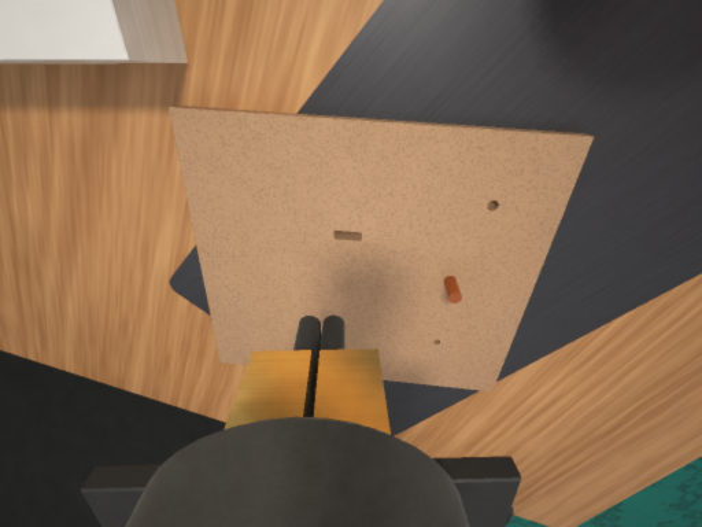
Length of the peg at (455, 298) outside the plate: 18 mm
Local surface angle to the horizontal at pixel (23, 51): 1°
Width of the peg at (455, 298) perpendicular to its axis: 8 mm
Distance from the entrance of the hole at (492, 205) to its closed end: 7 mm
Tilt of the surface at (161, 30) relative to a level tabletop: 90°
